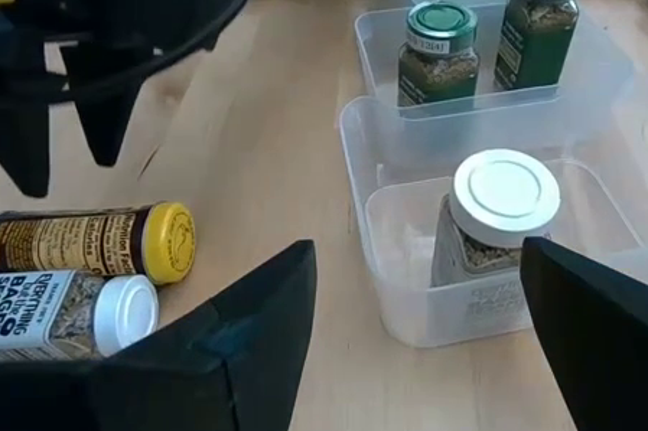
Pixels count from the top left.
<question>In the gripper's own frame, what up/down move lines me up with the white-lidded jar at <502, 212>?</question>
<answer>Down 1.0 in.</answer>
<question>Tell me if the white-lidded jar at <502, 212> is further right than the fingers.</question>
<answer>Yes.</answer>
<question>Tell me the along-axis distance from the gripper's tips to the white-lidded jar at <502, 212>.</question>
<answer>3.3 in.</answer>
